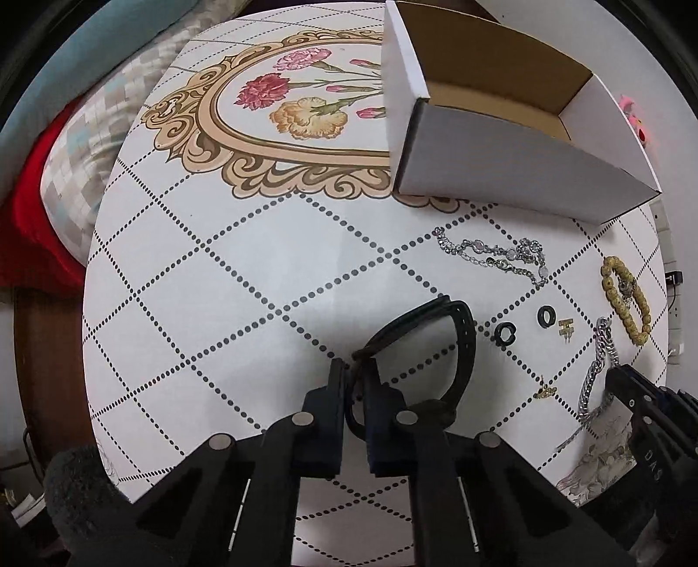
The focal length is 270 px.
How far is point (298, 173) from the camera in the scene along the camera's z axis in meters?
0.143

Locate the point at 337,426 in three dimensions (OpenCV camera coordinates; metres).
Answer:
(-0.004, 0.042, 0.079)

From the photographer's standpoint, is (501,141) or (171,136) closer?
(501,141)

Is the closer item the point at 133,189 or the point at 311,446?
the point at 311,446

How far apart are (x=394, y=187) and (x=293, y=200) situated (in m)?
0.056

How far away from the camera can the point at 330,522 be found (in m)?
0.117

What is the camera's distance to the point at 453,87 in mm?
151

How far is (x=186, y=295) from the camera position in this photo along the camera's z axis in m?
0.134

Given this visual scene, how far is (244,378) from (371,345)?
6.9cm

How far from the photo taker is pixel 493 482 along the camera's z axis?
0.165ft

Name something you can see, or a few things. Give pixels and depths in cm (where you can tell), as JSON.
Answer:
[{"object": "black leather strap bracelet", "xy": [441, 332]}, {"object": "patterned desk", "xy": [218, 262], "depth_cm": 13.6}]

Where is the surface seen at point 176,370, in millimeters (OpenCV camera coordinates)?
(-103, 44, 129)

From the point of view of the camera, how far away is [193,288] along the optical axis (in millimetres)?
135

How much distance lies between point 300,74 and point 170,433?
0.899 ft

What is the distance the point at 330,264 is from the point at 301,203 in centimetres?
4.0

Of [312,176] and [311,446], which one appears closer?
[311,446]

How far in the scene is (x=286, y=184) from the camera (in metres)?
0.142

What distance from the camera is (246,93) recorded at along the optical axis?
0.504 ft
